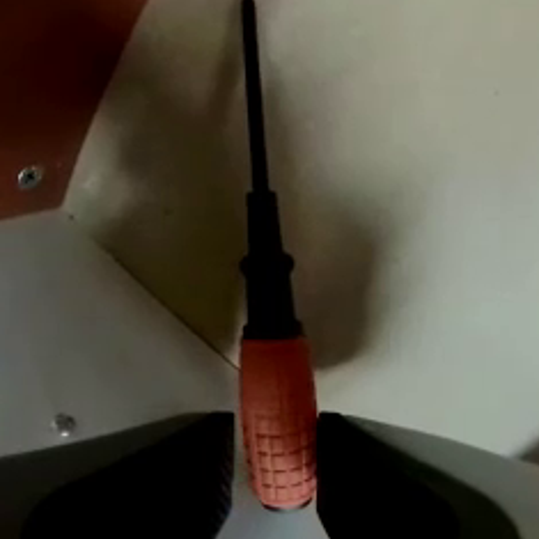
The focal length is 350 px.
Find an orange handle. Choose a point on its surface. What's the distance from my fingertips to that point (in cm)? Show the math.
Where the fingertips would meet: at (257, 412), depth ≈ 10.7 cm
Orange handle: at (276, 386), depth ≈ 9.6 cm
Ahead = object depth − fingertip depth = 9.6 − 10.7 = -1.1 cm
Right of the fingertips ≈ 0.6 cm
Down from the fingertips ≈ -1.3 cm
Distance = √(ahead² + right² + down²) = √((-1.1)² + 0.6² + (-1.3)²) = 1.8 cm
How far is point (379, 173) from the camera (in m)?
0.103
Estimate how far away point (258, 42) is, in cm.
10.4
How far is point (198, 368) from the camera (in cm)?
12.9
